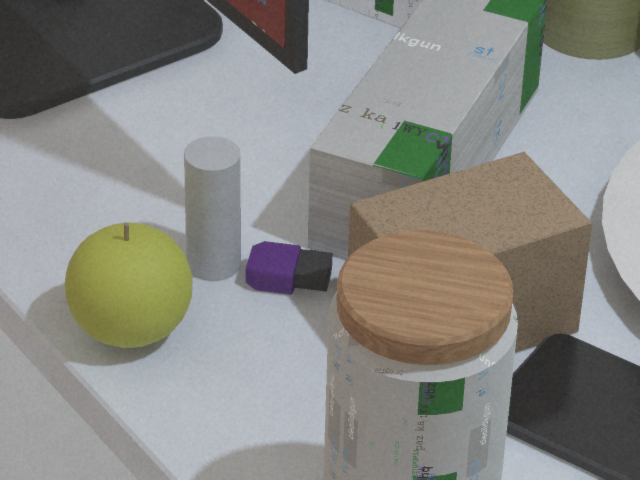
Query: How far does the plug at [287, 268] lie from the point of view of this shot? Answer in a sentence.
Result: The plug at [287, 268] sits about 116.5 cm away.
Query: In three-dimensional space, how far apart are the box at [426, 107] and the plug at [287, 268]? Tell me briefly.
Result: Estimated: 11.7 cm.
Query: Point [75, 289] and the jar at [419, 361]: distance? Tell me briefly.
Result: Somewhere around 24.4 cm.
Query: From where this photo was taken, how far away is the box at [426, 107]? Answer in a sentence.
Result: The depth is 118.7 cm.
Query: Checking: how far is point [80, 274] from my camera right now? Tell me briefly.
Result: Approximately 110.6 cm.
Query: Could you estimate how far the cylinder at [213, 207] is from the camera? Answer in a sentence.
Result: The camera is 114.7 cm from the cylinder at [213, 207].
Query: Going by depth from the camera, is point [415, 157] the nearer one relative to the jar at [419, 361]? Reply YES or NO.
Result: NO
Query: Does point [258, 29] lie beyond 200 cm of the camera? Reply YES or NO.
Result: NO
